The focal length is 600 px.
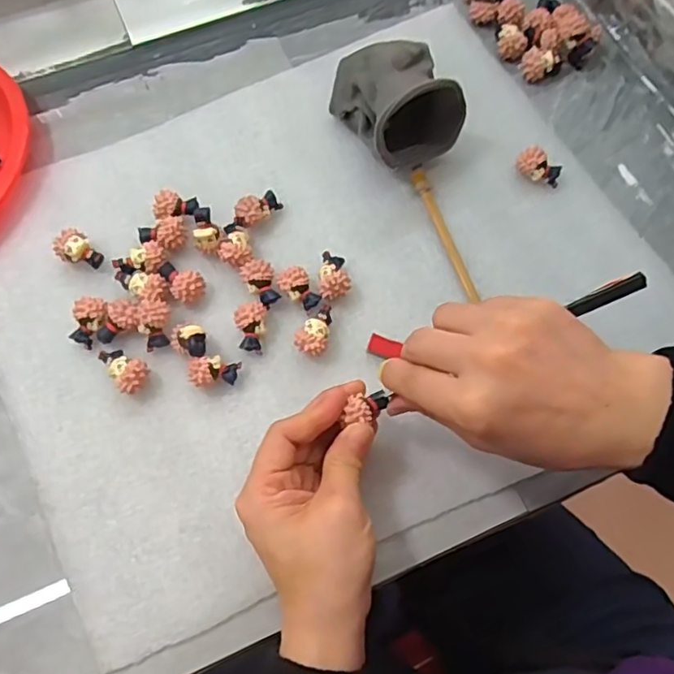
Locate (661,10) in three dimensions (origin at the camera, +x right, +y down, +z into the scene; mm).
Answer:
(224, -226, 413)

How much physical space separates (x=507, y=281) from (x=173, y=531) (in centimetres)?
25.5

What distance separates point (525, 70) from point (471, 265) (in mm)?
174

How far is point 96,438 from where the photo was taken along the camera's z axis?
34.8cm

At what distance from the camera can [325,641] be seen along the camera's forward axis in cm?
26.7

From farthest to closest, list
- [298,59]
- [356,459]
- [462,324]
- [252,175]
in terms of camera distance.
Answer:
[298,59]
[252,175]
[356,459]
[462,324]

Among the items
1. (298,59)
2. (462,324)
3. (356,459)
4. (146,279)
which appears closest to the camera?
(462,324)

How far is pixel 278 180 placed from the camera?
414mm

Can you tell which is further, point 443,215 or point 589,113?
point 589,113

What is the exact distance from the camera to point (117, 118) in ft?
1.442

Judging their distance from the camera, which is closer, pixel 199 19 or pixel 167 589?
pixel 167 589

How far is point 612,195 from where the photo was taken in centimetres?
41.9

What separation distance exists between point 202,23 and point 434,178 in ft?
0.768

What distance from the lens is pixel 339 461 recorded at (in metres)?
0.304

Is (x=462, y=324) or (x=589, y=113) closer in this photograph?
(x=462, y=324)

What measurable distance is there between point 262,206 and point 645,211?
0.265 m

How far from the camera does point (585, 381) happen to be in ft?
0.842

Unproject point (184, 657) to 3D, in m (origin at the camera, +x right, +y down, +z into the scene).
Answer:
(-0.080, 0.168, 0.311)

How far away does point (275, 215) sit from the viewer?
1.326 ft

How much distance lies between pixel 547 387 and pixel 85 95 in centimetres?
39.6

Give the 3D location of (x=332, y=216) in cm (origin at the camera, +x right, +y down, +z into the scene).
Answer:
(-0.3, -8.2, 40.6)

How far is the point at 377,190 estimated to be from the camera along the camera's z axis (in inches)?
16.35

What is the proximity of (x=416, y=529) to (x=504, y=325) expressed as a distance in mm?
139
